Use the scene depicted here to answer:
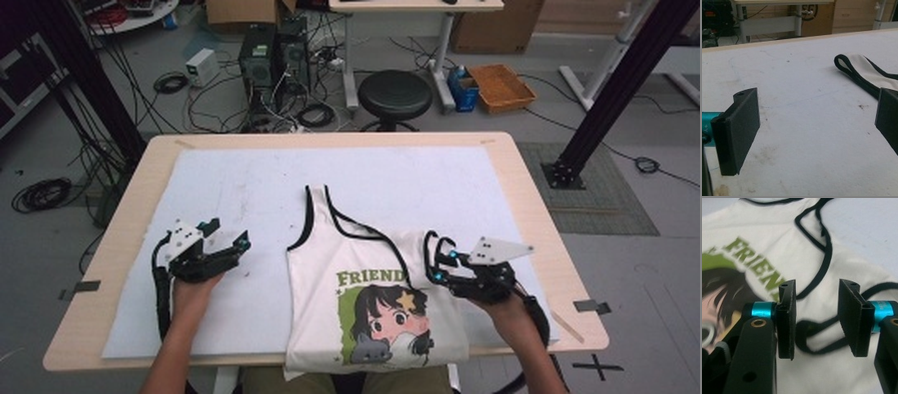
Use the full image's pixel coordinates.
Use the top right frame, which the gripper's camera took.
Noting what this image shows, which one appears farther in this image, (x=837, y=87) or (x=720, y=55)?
(x=720, y=55)

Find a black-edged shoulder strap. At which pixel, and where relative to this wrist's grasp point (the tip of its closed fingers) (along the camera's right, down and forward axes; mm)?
(857, 75), offset (75, -41, 149)

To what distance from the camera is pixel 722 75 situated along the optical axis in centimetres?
26.3

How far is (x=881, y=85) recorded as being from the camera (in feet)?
0.850

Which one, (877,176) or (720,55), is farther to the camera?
(720,55)

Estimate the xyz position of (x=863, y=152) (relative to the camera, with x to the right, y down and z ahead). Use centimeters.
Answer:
(5.7, 4.9, 16.0)

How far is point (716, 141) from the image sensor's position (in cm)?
7.0

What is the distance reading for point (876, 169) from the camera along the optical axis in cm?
14.6

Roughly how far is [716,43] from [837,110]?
152.6 cm

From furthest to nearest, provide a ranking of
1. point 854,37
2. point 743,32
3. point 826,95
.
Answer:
point 743,32
point 854,37
point 826,95

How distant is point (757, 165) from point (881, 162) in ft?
0.346

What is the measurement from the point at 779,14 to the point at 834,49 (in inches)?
69.93

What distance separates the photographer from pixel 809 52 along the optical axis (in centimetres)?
35.3

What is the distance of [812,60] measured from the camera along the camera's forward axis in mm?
321

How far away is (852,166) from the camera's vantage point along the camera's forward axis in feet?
0.482

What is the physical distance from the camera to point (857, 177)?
0.139 metres

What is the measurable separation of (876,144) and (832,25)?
7.803 ft

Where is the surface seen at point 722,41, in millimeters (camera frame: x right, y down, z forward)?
(-773, -570, 1783)
